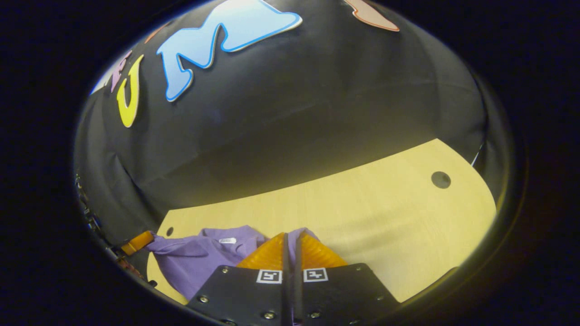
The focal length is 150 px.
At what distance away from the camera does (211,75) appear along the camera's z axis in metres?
0.190

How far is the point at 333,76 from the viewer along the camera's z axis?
19.2 centimetres

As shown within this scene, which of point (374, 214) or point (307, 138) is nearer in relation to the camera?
point (374, 214)

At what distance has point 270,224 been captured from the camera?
27.2 cm

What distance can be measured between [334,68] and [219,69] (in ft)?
0.662

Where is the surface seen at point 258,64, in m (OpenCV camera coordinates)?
(-0.055, -0.193, 0.181)

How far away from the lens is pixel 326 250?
95 millimetres

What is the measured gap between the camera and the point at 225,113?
0.240m

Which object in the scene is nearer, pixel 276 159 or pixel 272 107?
pixel 272 107

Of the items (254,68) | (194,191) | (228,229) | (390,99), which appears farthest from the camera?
(194,191)

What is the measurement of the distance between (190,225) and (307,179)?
1.348 feet

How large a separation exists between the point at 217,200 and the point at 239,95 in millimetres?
353

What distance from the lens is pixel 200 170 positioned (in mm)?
338

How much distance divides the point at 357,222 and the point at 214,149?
1.084 feet

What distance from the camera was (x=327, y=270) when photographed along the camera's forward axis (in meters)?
0.061

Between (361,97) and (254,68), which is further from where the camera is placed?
(361,97)

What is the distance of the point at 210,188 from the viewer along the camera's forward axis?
37.6cm

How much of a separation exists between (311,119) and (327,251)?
22.9 cm

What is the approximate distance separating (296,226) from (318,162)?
154 mm

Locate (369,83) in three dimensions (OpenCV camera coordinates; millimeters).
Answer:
(140, -170, 192)

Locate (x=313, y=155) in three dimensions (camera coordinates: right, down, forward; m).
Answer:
(0.047, -0.026, 0.294)

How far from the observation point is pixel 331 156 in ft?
0.968

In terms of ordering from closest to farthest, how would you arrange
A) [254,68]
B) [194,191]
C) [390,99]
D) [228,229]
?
1. [254,68]
2. [390,99]
3. [228,229]
4. [194,191]
